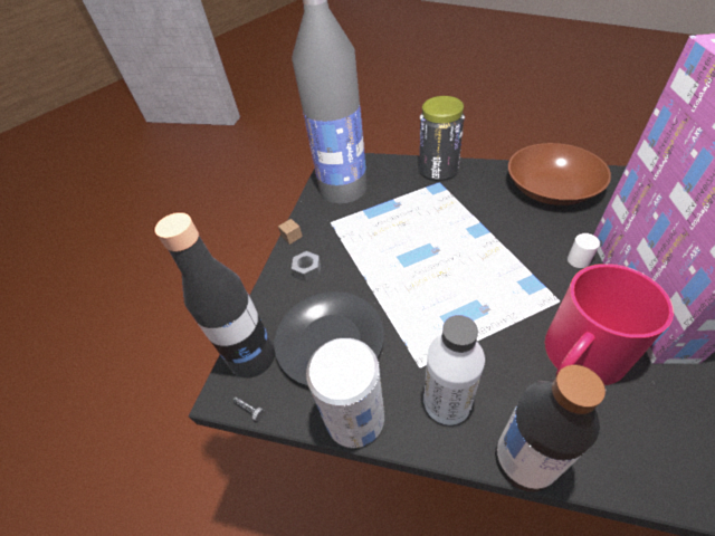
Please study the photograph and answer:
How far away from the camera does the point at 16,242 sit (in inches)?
70.87

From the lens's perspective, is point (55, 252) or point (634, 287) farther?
point (55, 252)

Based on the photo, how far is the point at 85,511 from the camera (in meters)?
1.038

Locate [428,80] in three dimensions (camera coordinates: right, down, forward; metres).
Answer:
(0.438, -1.154, 2.458)

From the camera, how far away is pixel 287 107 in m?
2.404

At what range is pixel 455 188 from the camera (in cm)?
69.8

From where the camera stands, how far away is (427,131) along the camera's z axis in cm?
65.1

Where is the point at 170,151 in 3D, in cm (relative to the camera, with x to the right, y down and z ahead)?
(-103.3, -64.4, 220.0)

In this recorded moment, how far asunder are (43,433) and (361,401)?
1322 millimetres

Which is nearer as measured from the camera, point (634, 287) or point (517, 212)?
point (634, 287)

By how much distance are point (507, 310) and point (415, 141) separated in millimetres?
1668

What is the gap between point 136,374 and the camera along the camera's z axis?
1293 millimetres

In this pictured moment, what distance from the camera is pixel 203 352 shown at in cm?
132.4

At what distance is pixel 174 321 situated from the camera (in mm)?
1421

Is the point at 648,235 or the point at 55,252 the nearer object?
the point at 648,235

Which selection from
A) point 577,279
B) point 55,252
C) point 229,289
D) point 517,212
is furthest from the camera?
point 55,252

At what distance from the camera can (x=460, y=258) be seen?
0.590 m

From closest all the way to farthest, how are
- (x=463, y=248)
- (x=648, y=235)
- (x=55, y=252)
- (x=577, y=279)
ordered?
(x=577, y=279), (x=648, y=235), (x=463, y=248), (x=55, y=252)

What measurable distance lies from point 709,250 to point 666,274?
0.213 ft

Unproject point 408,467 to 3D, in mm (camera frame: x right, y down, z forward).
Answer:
(53, 208, 416)

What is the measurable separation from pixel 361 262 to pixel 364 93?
83.23 inches

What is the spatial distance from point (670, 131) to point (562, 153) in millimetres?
282

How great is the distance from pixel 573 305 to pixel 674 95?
23.9cm
